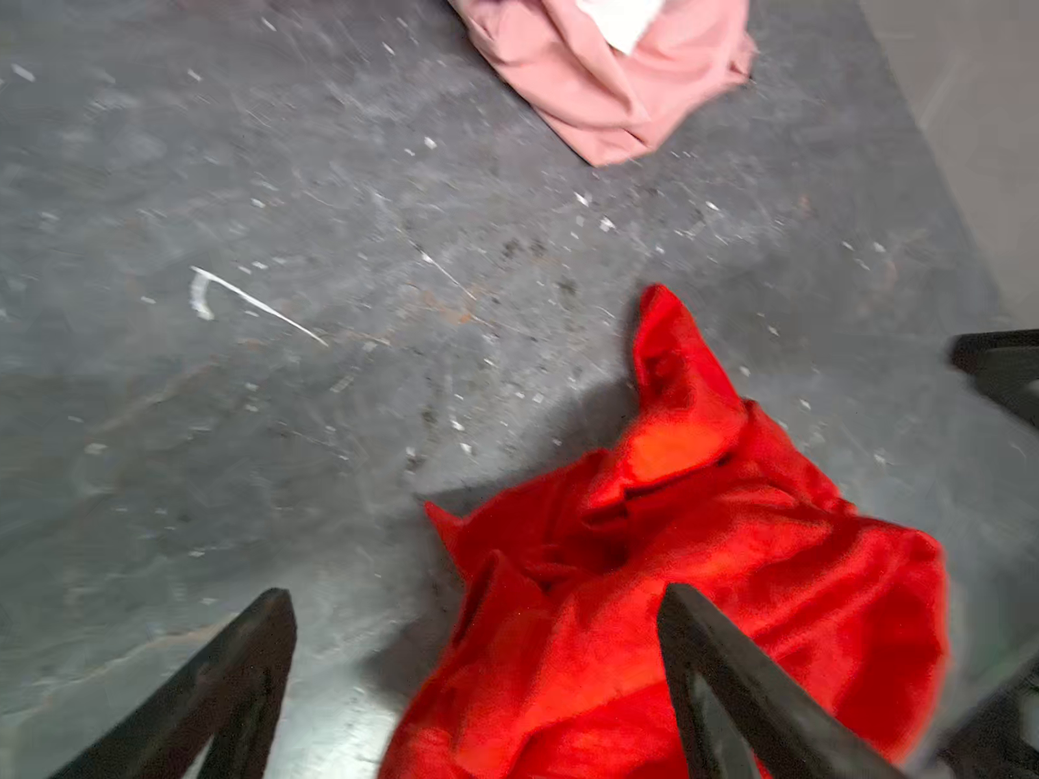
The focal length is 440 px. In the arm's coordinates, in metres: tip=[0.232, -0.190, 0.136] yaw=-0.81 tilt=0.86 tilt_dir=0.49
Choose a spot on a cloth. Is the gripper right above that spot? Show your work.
Cloth: pixel (732, 539)
Spot straight below the gripper: (395, 582)
Offset right in the picture ≈ 0.132 m
Offset up in the picture ≈ 0.015 m
Picture right, in the arm's axes = (cos(yaw), sin(yaw)) = (cos(-0.81), sin(-0.81)) = (0.689, -0.724)
Picture up, in the arm's axes = (-sin(yaw), cos(yaw)) = (0.724, 0.689)
Move = offset right × picture right + offset up × picture up = 0.132 × (0.689, -0.724) + 0.015 × (0.724, 0.689) = (0.102, -0.085) m
Goal = tip + move = (0.232, -0.190) + (0.102, -0.085) = (0.334, -0.275) m
Length of the move = √(0.102² + (-0.085)²) = 0.133 m
Lined up (within 0.02 m)? 0.133 ≥ 0.02, so no
